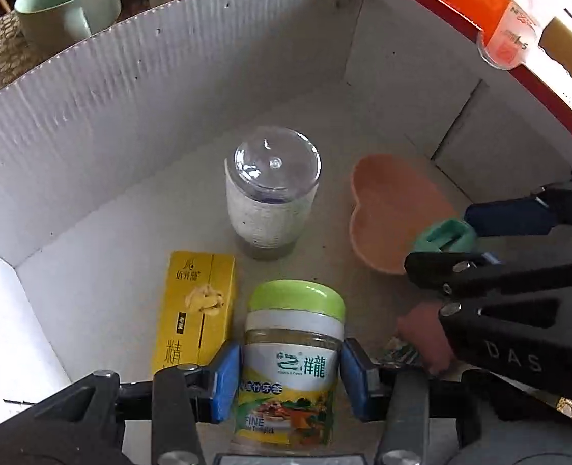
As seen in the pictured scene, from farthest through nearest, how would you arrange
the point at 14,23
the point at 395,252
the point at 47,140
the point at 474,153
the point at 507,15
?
the point at 14,23, the point at 507,15, the point at 474,153, the point at 395,252, the point at 47,140

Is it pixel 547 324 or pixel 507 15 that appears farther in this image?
pixel 507 15

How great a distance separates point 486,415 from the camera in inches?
2.59

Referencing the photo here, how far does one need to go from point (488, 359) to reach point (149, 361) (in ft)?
0.501

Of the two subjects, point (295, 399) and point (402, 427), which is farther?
point (295, 399)

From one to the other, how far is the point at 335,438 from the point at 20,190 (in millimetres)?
198

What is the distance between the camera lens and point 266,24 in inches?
7.44

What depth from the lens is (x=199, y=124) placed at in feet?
0.708

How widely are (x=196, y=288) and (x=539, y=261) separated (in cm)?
13.5

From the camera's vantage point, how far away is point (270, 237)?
0.575ft

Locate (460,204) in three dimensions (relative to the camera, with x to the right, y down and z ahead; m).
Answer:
(0.115, -0.019, 0.234)

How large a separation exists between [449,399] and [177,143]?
193mm

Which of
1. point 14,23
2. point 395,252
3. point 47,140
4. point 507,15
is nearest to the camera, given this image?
point 47,140

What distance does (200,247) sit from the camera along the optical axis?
0.204 m

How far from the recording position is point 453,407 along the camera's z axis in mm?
88

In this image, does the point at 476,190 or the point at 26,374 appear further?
the point at 476,190

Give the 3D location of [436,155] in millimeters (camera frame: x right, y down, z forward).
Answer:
(101, -53, 240)

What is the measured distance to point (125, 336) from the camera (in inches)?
7.02

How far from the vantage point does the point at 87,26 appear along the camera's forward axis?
0.206 m

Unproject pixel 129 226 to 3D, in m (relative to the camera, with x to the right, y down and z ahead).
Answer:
(-0.089, -0.004, 0.205)

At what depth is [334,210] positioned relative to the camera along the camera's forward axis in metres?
0.222

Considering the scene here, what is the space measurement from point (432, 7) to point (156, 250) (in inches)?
8.09
